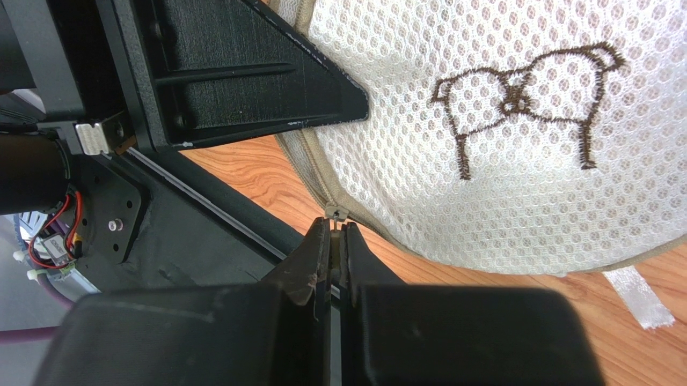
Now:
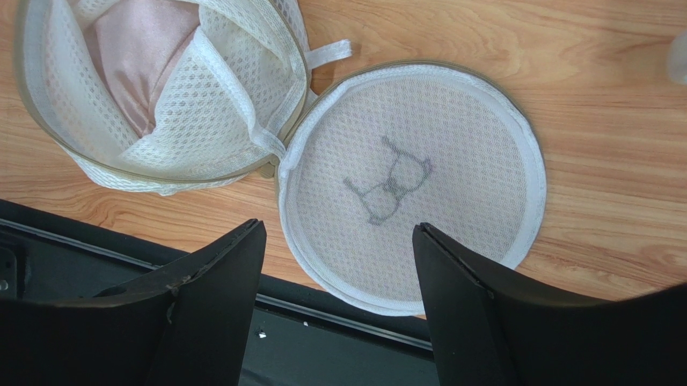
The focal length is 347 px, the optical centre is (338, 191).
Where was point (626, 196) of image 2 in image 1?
out of view
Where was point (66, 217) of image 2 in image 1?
[210, 173]
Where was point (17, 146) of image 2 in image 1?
hidden
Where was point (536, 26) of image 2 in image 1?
out of view
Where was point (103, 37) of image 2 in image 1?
out of view
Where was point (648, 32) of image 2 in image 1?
out of view
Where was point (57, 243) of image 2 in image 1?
[189, 198]
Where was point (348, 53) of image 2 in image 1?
out of view
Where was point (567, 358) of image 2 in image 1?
on the gripper
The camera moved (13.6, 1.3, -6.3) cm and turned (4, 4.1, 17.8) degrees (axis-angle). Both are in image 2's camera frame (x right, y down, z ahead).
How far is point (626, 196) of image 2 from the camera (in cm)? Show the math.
Same point in image 1: out of view, so can't triangulate
Depth by eye ≈ 19.0 cm
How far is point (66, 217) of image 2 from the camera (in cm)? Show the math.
Same point in image 1: (210, 173)
Lens distortion: small
Without the rotation = (210, 173) rotated by (-4, -4.1, -17.8) degrees = (185, 242)
Shift in x = 185 - 66 = 119 px
Pixels from centre = 185 - 338 = -153 px
Depth = (focal length × move right - pixels from centre × move ahead) / shift = (347 × 13.6 - (-153) × (-6.3)) / 119 = (4719.2 - 963.9) / 119 = 3755.3 / 119 = 31.6 cm
